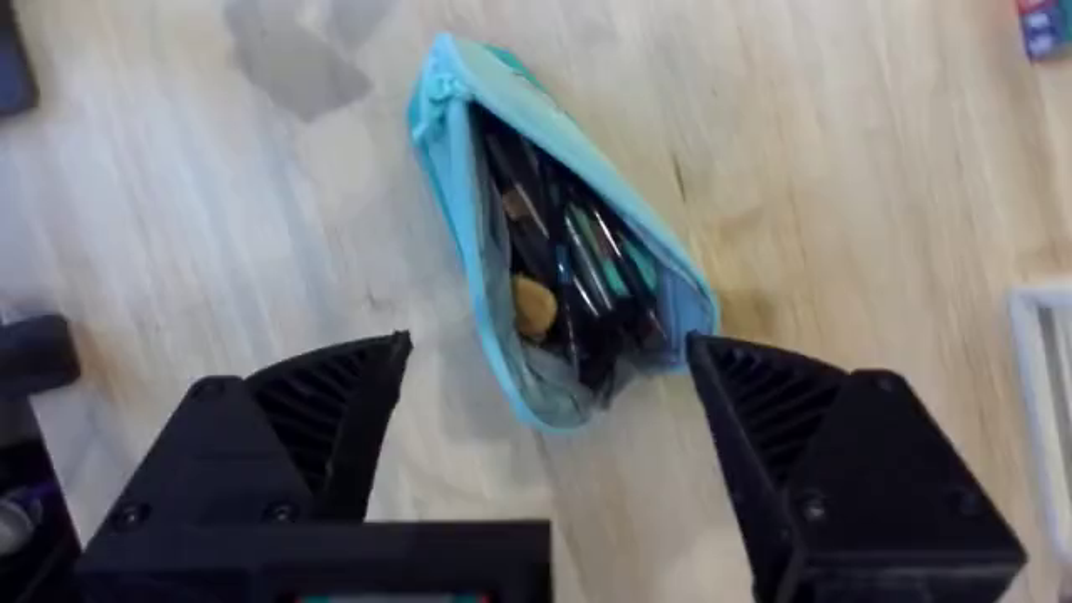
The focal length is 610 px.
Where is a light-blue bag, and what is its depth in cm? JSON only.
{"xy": [474, 74], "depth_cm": 29.8}
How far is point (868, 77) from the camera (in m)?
0.384
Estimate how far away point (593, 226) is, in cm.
36.2
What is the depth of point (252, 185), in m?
0.397
